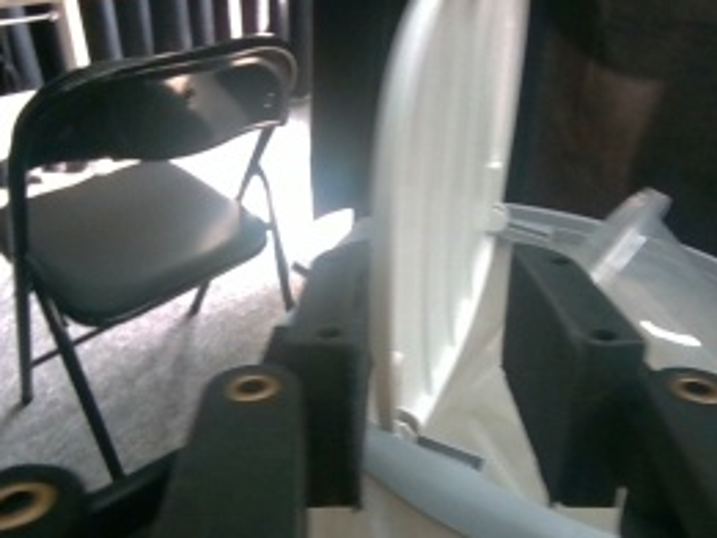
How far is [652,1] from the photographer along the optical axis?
105.8 centimetres

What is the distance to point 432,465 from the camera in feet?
0.55

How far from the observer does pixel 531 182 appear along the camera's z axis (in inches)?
54.42

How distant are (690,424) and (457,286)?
0.19 metres

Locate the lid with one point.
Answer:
(449,177)

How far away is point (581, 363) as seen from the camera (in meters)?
0.07

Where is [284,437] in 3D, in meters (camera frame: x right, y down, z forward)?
(-0.008, 0.018, 0.064)

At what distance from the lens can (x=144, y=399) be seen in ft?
4.13

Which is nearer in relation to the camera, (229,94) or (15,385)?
(229,94)

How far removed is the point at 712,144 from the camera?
1077mm

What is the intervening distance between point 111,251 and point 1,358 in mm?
603

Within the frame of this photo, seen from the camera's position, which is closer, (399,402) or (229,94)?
(399,402)

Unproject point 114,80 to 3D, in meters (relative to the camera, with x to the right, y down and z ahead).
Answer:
(-0.274, -0.212, 0.679)

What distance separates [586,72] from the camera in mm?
1194

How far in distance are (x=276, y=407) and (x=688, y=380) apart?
0.05 metres

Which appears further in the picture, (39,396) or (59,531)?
(39,396)

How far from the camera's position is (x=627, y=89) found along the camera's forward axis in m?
1.15

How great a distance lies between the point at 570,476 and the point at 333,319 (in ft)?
0.13
